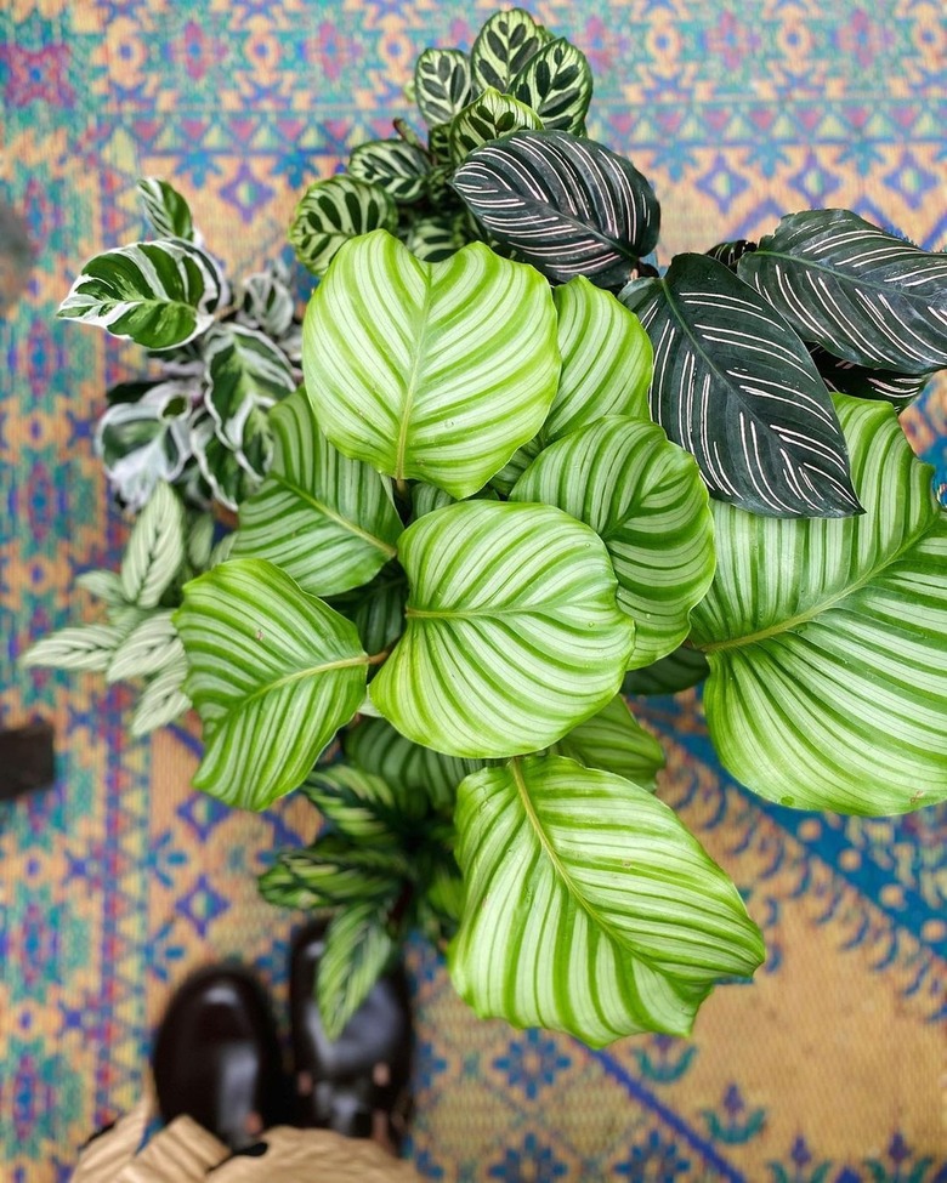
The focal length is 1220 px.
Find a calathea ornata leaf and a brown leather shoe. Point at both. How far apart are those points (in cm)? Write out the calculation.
Calathea ornata leaf: pixel (588, 904), depth ≈ 63.9 cm
Brown leather shoe: pixel (355, 1057), depth ≈ 96.6 cm
Difference across the image ≈ 25.6 cm
Depth difference = 96.6 - 63.9 = 32.7 cm
Total distance = √(difference across the image² + depth difference²) = √(25.6² + 32.7²) = 41.5 cm
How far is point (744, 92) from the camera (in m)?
1.043
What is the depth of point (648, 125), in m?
1.042
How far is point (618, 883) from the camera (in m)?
0.633
